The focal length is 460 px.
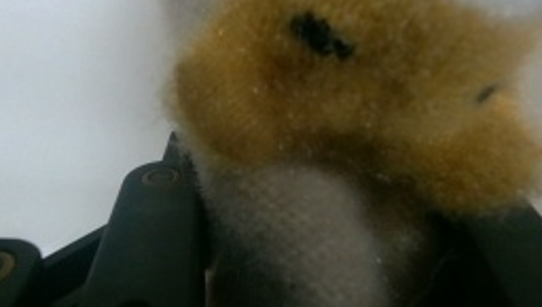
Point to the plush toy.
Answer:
(360, 75)

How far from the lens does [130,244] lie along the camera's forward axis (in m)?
0.07

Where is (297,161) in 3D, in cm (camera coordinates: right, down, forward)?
(0.4, 0.1, 6.5)

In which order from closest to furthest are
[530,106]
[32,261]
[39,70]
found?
[32,261] < [39,70] < [530,106]

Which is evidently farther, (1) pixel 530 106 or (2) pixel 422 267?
(1) pixel 530 106

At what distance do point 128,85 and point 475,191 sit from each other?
4.72 inches

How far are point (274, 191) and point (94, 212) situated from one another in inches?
4.26

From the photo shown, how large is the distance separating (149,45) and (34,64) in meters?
0.04

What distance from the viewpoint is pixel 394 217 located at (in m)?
0.07

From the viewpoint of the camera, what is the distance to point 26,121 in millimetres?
146

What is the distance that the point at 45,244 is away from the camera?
0.15 metres

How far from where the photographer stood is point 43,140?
148 millimetres

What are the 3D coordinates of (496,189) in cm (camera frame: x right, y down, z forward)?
(3.2, 0.5, 6.7)

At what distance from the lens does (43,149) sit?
148 mm

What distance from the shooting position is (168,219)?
0.07 meters

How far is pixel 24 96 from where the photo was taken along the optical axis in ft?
0.47

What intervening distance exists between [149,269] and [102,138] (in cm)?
10.3

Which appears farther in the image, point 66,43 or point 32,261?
point 66,43
